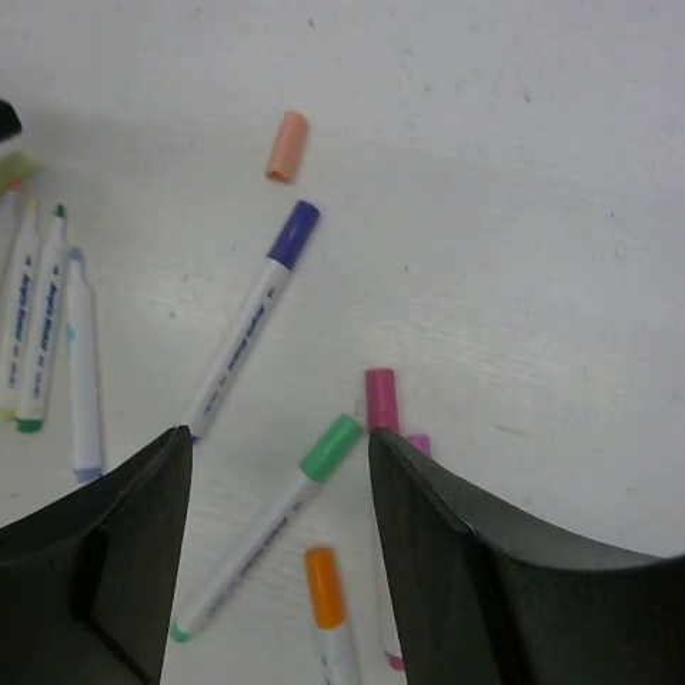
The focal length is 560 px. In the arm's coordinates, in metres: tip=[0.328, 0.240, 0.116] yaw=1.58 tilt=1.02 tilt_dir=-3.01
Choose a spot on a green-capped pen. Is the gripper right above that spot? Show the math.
Green-capped pen: at (266, 535)
Where the gripper would land: (324, 421)
Gap right in the picture: about -0.025 m
Gap up in the picture: about -0.050 m
Picture right, in the arm's axes = (cos(yaw), sin(yaw)) = (cos(1.58), sin(1.58)) = (-0.009, 1.000)
Picture up, in the arm's axes = (-sin(yaw), cos(yaw)) = (-1.000, -0.009)
Move = gap right * picture right + gap up * picture up = -0.025 * (-0.009, 1.000) + (-0.050) * (-1.000, -0.009) = (0.050, -0.025) m
Target = tip + move = (0.328, 0.240) + (0.050, -0.025) = (0.378, 0.215) m
Distance to move = sqrt(0.050^2 + (-0.025)^2) = 0.056 m
Lined up (within 0.02 m)? 0.056 >= 0.02, so no
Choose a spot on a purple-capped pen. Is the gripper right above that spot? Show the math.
Purple-capped pen: at (246, 317)
Where the gripper would land: (324, 421)
Gap right in the picture: about -0.035 m
Gap up in the picture: about 0.047 m
Picture right, in the arm's axes = (cos(yaw), sin(yaw)) = (cos(1.58), sin(1.58)) = (-0.009, 1.000)
Picture up, in the arm's axes = (-sin(yaw), cos(yaw)) = (-1.000, -0.009)
Move = gap right * picture right + gap up * picture up = -0.035 * (-0.009, 1.000) + 0.047 * (-1.000, -0.009) = (-0.047, -0.035) m
Target = tip + move = (0.328, 0.240) + (-0.047, -0.035) = (0.281, 0.205) m
Distance to move = sqrt((-0.047)^2 + (-0.035)^2) = 0.059 m
Lined up (within 0.02 m)? 0.059 >= 0.02, so no
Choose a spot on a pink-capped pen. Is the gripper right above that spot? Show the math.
Pink-capped pen: at (383, 397)
Where the gripper would land: (324, 421)
Gap right in the picture: about 0.025 m
Gap up in the picture: about 0.011 m
Picture right, in the arm's axes = (cos(yaw), sin(yaw)) = (cos(1.58), sin(1.58)) = (-0.009, 1.000)
Picture up, in the arm's axes = (-sin(yaw), cos(yaw)) = (-1.000, -0.009)
Move = gap right * picture right + gap up * picture up = 0.025 * (-0.009, 1.000) + 0.011 * (-1.000, -0.009) = (-0.011, 0.025) m
Target = tip + move = (0.328, 0.240) + (-0.011, 0.025) = (0.317, 0.265) m
Distance to move = sqrt((-0.011)^2 + 0.025^2) = 0.027 m
Lined up (within 0.02 m)? 0.027 >= 0.02, so no
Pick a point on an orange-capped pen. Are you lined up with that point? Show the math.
Orange-capped pen: at (327, 600)
Where the gripper would land: (324, 421)
Gap right in the picture: about 0.001 m
Gap up in the picture: about -0.074 m
Picture right, in the arm's axes = (cos(yaw), sin(yaw)) = (cos(1.58), sin(1.58)) = (-0.009, 1.000)
Picture up, in the arm's axes = (-sin(yaw), cos(yaw)) = (-1.000, -0.009)
Move = gap right * picture right + gap up * picture up = 0.001 * (-0.009, 1.000) + (-0.074) * (-1.000, -0.009) = (0.074, 0.002) m
Target = tip + move = (0.328, 0.240) + (0.074, 0.002) = (0.402, 0.242) m
Distance to move = sqrt(0.074^2 + 0.002^2) = 0.074 m
Lined up (within 0.02 m)? 0.074 >= 0.02, so no
